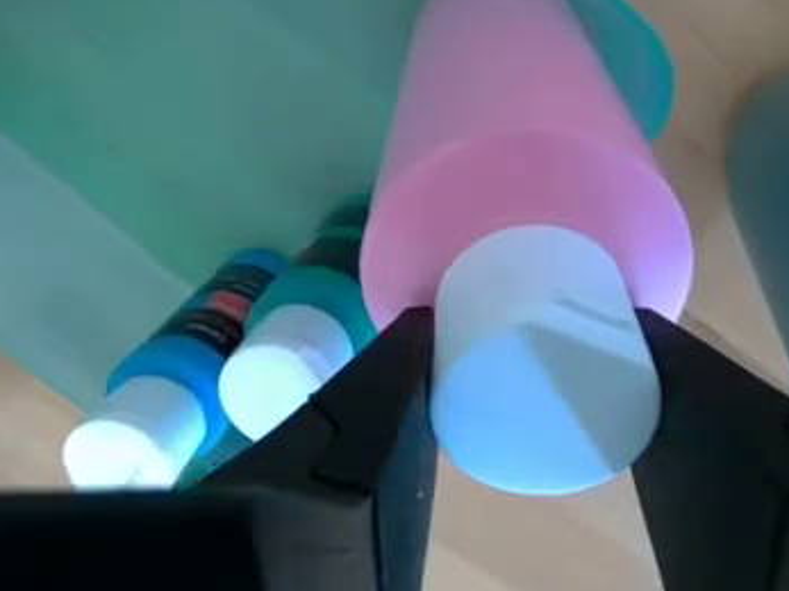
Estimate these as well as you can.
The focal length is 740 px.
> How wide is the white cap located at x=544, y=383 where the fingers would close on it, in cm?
2.5
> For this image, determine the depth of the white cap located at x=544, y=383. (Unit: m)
0.083
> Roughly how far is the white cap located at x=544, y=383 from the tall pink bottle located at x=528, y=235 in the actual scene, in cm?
2.0
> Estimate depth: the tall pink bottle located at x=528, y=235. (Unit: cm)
9.6
